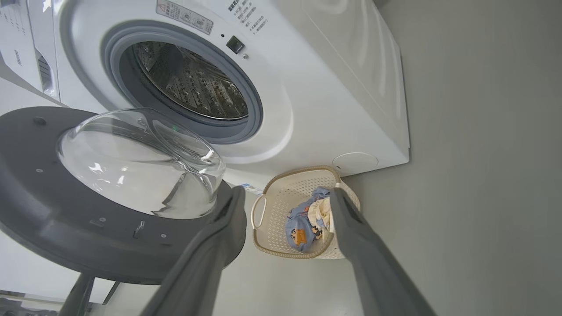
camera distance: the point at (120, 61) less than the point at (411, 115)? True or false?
True

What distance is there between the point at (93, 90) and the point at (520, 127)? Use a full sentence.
The point at (93, 90) and the point at (520, 127) sit about 0.892 m from each other.

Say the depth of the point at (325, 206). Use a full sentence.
Measured from the camera, the point at (325, 206) is 0.507 m away.

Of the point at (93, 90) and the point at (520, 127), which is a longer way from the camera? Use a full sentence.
Of the point at (93, 90) and the point at (520, 127), the one with the larger depth is the point at (93, 90).

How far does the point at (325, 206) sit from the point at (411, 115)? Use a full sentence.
In the real scene, the point at (411, 115) and the point at (325, 206) are separated by 0.335 m, point to point.

